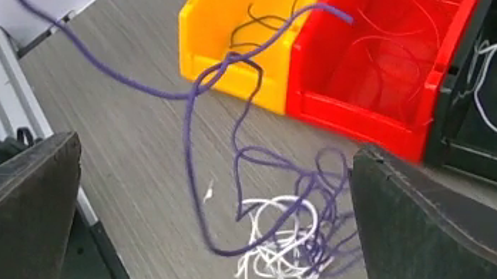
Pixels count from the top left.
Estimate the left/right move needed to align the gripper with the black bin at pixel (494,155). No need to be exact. 8 in right
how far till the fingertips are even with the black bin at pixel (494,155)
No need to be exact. around 5 in
